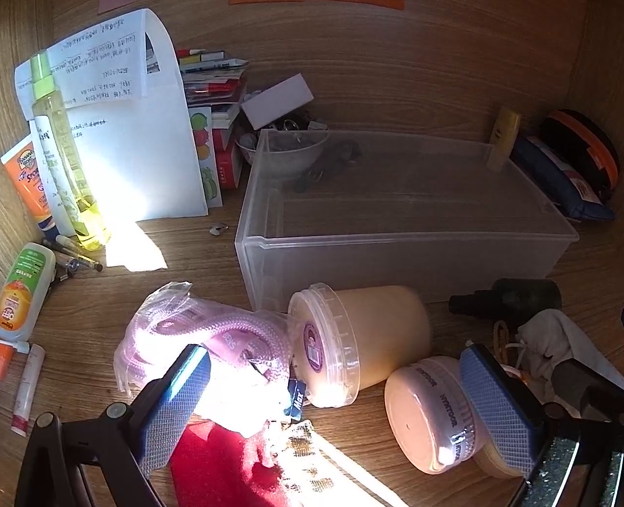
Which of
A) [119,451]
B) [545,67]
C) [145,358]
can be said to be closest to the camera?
[119,451]

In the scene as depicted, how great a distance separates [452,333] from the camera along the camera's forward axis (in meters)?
0.200

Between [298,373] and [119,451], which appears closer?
[119,451]

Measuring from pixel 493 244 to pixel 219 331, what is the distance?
7.11 inches

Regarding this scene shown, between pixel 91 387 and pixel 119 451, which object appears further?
pixel 91 387

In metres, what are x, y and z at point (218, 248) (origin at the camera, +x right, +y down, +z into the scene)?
(-0.089, -0.005, 0.278)

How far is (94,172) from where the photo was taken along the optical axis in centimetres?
24.9

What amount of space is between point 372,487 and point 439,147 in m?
0.338

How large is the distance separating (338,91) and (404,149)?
109 millimetres

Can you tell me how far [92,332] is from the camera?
207mm

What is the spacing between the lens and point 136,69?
15.7cm

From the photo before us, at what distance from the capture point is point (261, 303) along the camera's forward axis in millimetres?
199

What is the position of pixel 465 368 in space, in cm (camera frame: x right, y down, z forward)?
(5.6, 4.2, 9.4)

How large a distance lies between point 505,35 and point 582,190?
0.221 metres

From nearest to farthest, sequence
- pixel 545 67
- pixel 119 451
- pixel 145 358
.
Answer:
pixel 119 451 < pixel 145 358 < pixel 545 67

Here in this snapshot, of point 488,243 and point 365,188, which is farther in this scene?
point 365,188

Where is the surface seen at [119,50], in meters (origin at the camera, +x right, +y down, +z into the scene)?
(-0.139, -0.144, 0.143)

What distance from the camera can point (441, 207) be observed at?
31.1 cm

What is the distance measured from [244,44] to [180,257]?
0.250 meters

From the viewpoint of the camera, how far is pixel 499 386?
0.070 metres

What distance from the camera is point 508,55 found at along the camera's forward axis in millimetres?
266

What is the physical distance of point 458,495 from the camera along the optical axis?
11.9cm

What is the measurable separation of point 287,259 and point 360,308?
2.03 inches
